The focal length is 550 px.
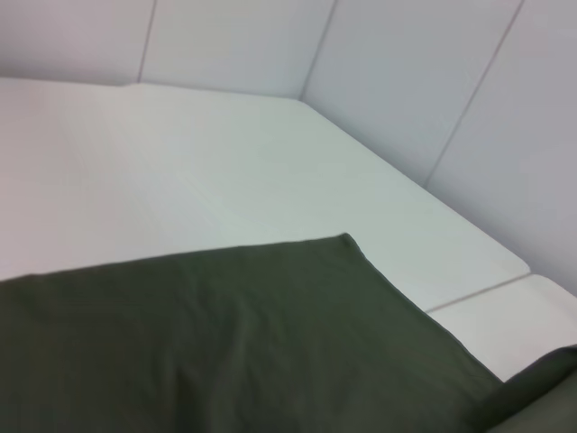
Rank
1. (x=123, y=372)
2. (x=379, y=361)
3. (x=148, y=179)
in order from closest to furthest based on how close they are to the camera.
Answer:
(x=123, y=372), (x=379, y=361), (x=148, y=179)

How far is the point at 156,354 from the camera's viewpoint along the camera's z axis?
0.437 metres

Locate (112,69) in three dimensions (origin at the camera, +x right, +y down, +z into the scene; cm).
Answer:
(-27.2, -24.1, 88.5)

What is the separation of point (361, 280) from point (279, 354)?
18.3cm

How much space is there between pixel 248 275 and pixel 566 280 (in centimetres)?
57.2

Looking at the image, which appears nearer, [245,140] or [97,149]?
[97,149]

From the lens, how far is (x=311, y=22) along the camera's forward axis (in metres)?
1.084

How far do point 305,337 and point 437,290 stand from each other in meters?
0.250

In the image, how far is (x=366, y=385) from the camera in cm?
49.3

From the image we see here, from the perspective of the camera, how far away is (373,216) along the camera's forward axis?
817mm

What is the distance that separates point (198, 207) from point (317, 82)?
23.57 inches

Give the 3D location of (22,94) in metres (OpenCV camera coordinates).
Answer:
(-0.354, -0.171, 0.754)

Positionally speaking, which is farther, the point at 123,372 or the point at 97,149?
the point at 97,149

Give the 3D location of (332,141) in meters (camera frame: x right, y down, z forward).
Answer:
(0.094, -0.150, 1.042)

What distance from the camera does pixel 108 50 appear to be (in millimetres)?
863

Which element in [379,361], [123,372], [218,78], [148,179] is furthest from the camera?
[218,78]

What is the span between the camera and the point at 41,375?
0.386 m

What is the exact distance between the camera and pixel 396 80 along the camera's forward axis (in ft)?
3.413

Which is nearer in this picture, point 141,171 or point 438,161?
point 141,171

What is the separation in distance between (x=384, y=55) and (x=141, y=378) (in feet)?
2.699

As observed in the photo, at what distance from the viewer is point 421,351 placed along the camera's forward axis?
1.850 ft

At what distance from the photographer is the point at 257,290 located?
0.550 metres

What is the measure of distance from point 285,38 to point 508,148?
46.2 cm
